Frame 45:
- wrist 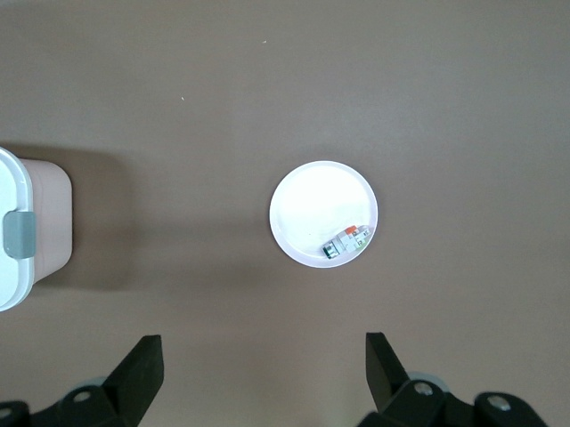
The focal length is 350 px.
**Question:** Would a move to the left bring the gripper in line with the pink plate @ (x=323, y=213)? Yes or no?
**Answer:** no

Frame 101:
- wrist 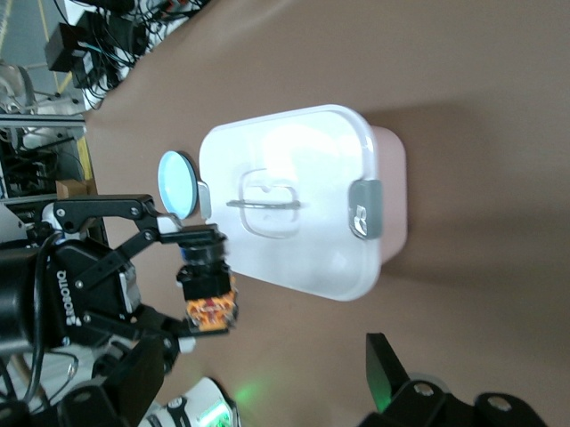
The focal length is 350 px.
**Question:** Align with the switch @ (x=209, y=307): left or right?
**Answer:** Easy: left.

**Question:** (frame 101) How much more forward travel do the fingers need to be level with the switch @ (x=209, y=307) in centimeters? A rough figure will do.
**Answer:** Approx. 14 cm.

